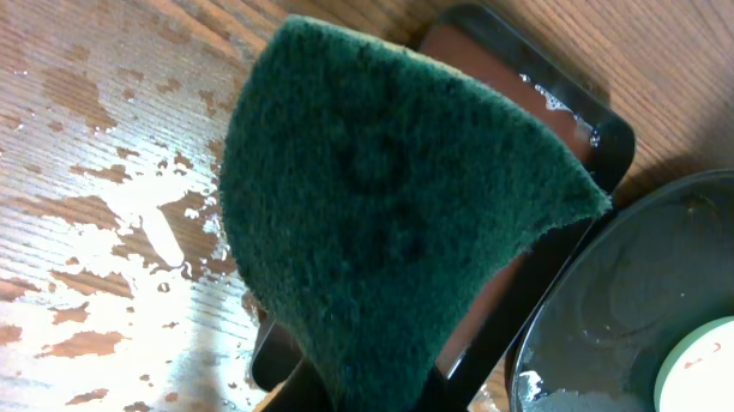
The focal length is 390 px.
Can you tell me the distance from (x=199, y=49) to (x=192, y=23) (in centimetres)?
1.4

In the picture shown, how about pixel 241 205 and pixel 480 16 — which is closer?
pixel 241 205

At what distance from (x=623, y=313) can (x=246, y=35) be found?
1.412 ft

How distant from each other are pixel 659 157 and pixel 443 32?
0.795 feet

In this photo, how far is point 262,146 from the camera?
69 millimetres

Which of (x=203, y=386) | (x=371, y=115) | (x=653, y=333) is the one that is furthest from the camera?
(x=653, y=333)

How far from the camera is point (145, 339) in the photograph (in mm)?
264

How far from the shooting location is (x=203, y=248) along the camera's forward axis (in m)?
0.25

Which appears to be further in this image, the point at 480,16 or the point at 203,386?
the point at 203,386

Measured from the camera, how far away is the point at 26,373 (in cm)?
25.0

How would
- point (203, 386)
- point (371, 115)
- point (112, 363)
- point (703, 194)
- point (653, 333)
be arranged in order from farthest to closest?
point (653, 333) > point (703, 194) > point (203, 386) > point (112, 363) > point (371, 115)

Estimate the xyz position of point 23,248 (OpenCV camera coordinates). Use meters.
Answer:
(-0.200, 0.025, 0.223)

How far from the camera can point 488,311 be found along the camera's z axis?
1.087 ft

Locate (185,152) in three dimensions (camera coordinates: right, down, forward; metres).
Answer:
(-0.108, -0.032, 0.230)

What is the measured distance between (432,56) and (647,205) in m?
0.25

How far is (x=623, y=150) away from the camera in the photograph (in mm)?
282

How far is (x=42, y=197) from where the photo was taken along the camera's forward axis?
217mm

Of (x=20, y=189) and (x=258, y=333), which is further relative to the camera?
(x=258, y=333)

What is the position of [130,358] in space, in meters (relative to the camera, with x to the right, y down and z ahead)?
(-0.163, 0.105, 0.266)

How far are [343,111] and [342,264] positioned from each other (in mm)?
25

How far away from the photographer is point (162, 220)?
240mm

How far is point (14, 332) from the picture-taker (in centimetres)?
23.9

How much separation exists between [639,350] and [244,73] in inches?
19.21
